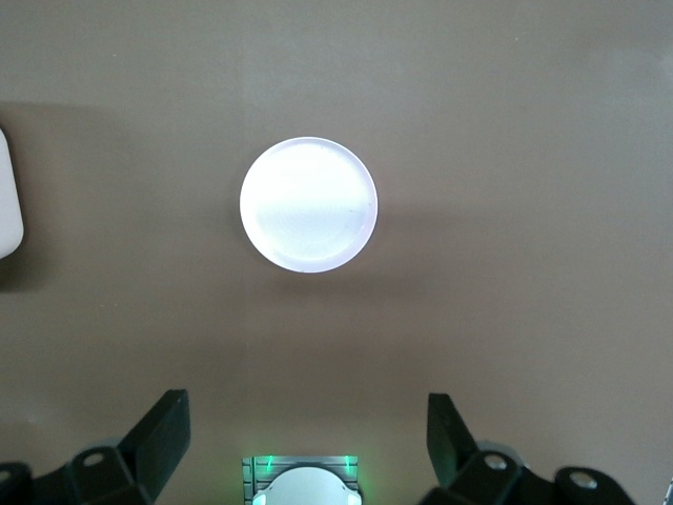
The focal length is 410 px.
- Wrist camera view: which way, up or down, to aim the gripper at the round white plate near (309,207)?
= up
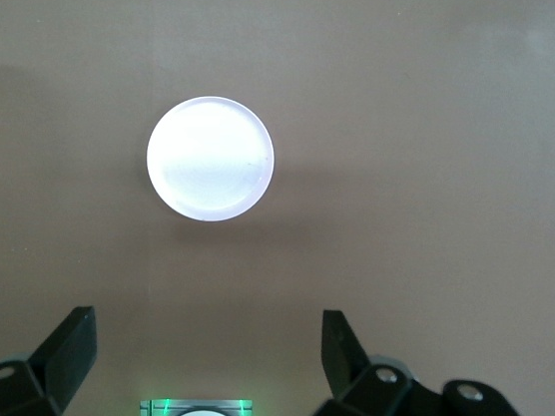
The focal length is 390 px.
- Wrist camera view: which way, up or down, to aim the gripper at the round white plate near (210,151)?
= up
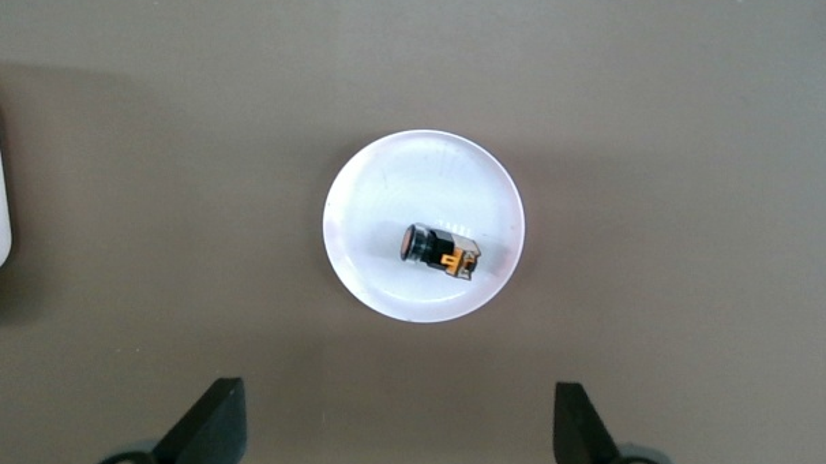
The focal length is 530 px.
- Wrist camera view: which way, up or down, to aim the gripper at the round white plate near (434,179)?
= up
